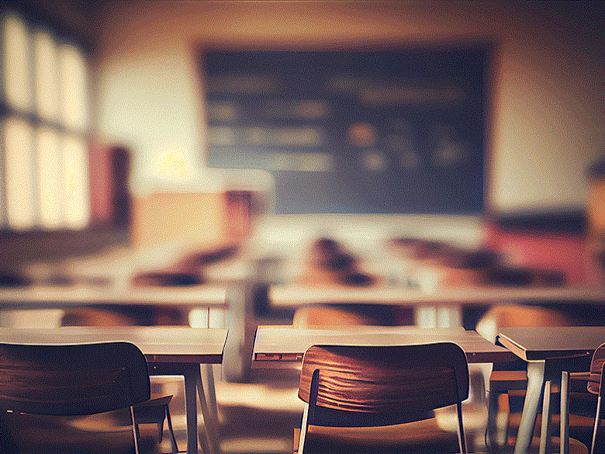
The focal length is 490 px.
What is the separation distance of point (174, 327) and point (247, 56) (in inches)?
218

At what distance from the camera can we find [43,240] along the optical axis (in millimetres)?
5335

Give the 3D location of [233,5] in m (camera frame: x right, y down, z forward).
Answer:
(-0.92, -2.96, 6.58)

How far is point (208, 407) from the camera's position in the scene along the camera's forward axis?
6.40 ft

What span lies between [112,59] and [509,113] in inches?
214

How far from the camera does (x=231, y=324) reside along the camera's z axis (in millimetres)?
2461

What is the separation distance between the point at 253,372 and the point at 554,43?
625 cm

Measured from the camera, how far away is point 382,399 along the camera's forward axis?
113cm

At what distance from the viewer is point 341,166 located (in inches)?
259

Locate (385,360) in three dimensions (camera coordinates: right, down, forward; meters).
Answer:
(0.19, 0.30, 1.11)

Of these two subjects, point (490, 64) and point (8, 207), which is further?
point (490, 64)

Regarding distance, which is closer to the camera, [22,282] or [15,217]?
[22,282]

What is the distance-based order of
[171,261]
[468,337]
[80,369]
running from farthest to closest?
1. [171,261]
2. [468,337]
3. [80,369]

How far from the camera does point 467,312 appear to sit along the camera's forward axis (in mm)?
2240

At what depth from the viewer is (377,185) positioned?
21.6 ft

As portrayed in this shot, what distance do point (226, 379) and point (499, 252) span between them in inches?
187

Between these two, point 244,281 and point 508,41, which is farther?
point 508,41

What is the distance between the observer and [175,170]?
6.10 m

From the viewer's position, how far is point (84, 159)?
6.53m

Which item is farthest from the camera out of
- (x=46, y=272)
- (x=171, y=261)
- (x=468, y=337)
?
(x=46, y=272)

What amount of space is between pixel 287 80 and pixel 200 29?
1.40m

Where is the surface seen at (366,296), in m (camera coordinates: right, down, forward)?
(0.26, 0.29, 2.04)

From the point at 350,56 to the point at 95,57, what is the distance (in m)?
3.46
